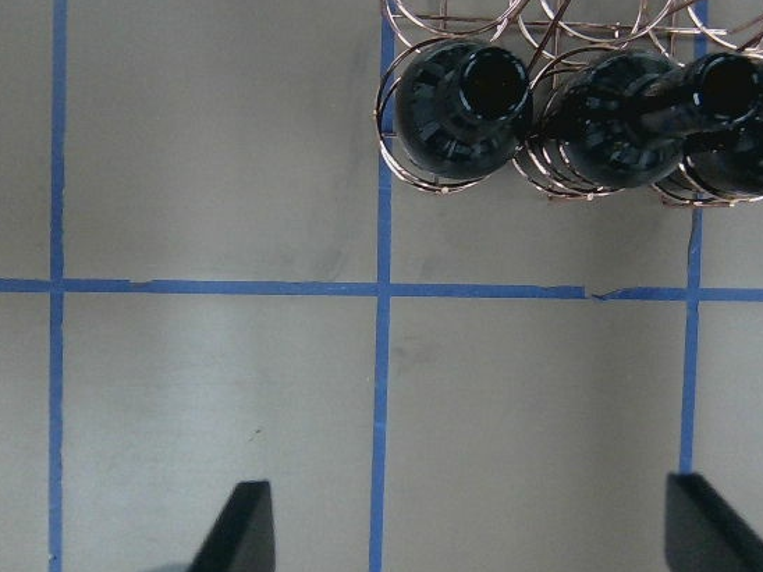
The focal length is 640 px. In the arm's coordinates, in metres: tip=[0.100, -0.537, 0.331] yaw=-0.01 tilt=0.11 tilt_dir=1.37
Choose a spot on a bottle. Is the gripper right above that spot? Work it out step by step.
Bottle: pixel (464, 93)
Going straight down, the gripper lands at: (425, 336)
Gap right in the picture ≈ 0.009 m
Gap up in the picture ≈ 0.118 m
Picture right, in the arm's axes = (cos(yaw), sin(yaw)) = (cos(-0.01), sin(-0.01)) = (1.000, -0.010)
Picture up, in the arm's axes = (-sin(yaw), cos(yaw)) = (0.010, 1.000)
Move = gap right * picture right + gap up * picture up = 0.009 * (1.000, -0.010) + 0.118 * (0.010, 1.000) = (0.010, 0.118) m
New position = tip + move = (0.100, -0.537) + (0.010, 0.118) = (0.110, -0.419) m
Length of the move = sqrt(0.010^2 + 0.118^2) = 0.118 m
Lined up (within 0.02 m)? 0.118 >= 0.02, so no
